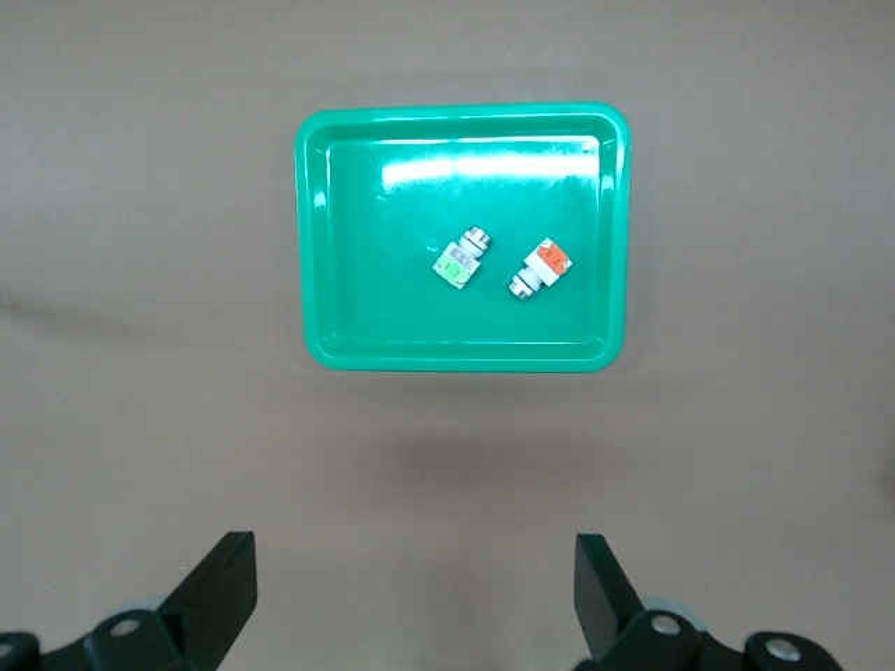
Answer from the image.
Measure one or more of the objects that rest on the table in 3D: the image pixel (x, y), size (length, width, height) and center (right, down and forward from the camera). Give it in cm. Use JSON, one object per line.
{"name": "green plastic tray", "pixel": [381, 193], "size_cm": [32.7, 25.9, 2.9], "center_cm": [1.3, -9.6, 55.7]}

